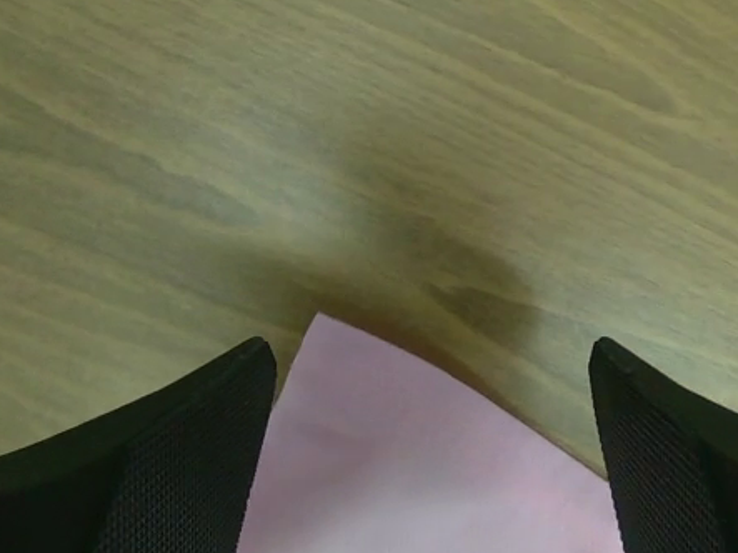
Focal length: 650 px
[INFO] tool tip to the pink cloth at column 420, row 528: 64 millimeters.
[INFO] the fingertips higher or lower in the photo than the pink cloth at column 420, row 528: Higher.
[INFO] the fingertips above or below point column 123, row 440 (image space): Above.
